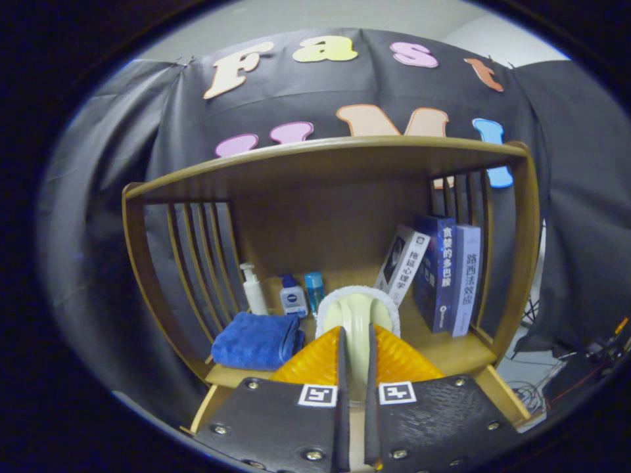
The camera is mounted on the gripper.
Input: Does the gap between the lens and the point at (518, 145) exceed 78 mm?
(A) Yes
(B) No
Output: (A)
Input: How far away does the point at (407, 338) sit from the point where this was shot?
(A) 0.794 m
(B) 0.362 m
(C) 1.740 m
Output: (B)
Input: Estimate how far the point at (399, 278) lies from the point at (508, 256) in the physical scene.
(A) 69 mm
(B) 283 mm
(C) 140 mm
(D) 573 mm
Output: (D)
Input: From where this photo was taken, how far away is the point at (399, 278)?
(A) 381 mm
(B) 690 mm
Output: (A)
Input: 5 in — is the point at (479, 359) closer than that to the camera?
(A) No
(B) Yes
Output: (A)
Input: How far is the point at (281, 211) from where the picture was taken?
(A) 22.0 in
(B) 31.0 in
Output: (A)
